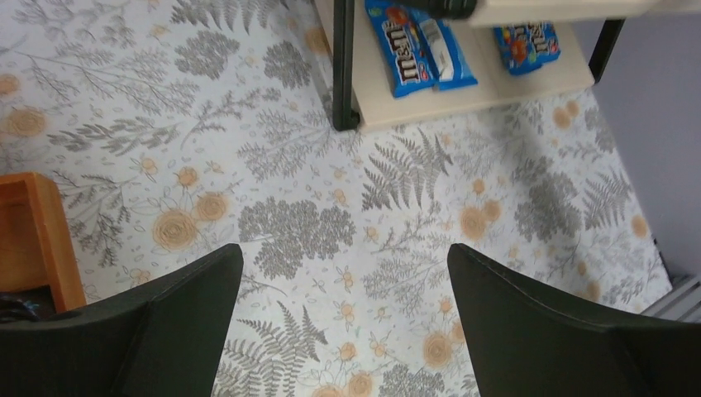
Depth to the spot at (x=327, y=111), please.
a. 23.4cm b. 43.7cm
b. 43.7cm

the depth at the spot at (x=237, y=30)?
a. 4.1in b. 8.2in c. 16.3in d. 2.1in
c. 16.3in

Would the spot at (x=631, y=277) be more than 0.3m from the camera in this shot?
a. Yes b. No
a. Yes

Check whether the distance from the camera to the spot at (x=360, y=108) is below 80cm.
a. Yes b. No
a. Yes

